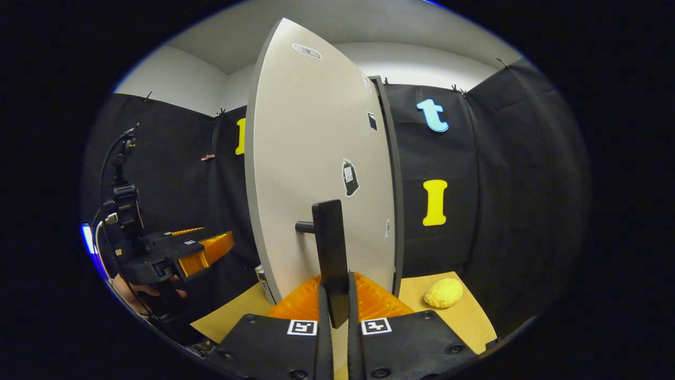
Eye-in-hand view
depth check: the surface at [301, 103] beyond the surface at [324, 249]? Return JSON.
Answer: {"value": true}
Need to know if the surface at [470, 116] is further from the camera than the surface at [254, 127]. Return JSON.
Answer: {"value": true}
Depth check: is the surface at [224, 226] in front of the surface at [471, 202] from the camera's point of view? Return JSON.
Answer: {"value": true}
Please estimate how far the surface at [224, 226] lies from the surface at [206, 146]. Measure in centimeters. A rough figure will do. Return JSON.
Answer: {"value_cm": 55}
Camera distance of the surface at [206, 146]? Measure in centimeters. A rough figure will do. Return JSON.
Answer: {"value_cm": 78}
